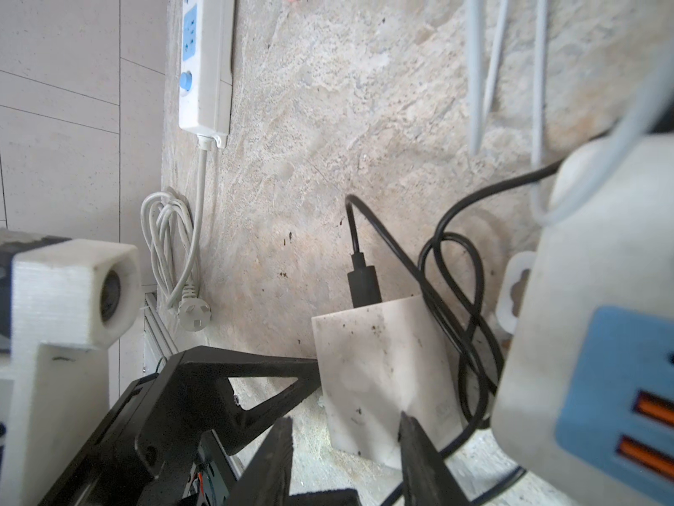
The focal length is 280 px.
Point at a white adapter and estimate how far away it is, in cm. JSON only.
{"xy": [207, 36], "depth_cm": 22.8}
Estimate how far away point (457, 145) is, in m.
0.113
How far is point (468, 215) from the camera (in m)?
0.111
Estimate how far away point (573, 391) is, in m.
0.066
